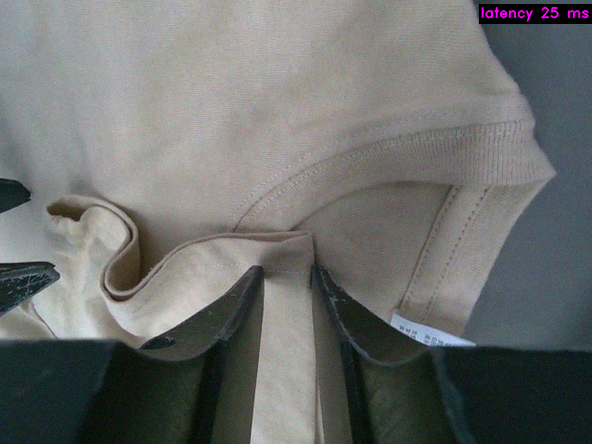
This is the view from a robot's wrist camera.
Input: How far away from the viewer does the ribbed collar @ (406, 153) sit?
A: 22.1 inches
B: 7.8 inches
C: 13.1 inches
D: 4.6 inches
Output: D
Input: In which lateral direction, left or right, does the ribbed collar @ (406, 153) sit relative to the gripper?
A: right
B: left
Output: A
